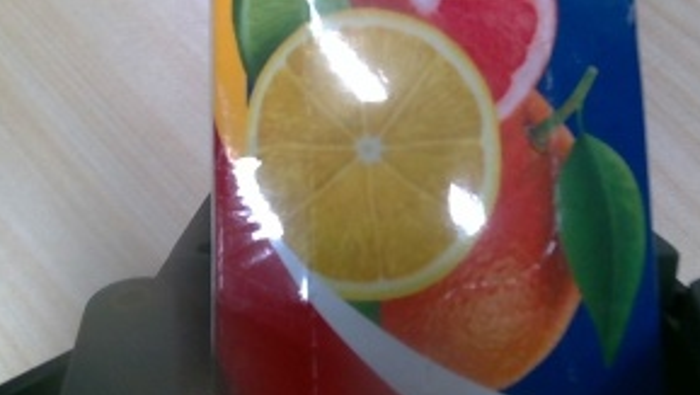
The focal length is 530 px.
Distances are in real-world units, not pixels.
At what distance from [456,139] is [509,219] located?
0.040 feet

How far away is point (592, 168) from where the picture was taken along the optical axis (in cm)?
6.7

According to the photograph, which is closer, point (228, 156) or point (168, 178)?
point (228, 156)

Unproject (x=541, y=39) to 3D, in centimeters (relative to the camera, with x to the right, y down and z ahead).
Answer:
(2.5, -2.0, 6.7)

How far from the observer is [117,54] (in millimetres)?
167

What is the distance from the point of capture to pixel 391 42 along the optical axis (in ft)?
0.22

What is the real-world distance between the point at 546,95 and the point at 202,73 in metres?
0.12

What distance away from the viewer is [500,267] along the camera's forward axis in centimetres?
6.7

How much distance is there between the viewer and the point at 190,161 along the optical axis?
0.532 feet

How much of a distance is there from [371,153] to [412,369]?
2.7 cm

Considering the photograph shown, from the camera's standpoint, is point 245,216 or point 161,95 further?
point 161,95

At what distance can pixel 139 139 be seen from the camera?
164 mm

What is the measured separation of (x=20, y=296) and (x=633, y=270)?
17.0 centimetres

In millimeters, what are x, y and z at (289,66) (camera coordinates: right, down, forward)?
(-8, -17, 67)

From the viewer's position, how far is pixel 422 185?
0.218 feet

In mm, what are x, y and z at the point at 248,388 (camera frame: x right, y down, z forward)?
(-13, 24, 68)

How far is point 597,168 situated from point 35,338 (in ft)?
0.54

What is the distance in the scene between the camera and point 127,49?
0.547 feet

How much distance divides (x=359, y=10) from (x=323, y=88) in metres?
0.01

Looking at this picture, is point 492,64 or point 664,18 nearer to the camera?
point 492,64

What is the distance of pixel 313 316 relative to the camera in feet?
0.22
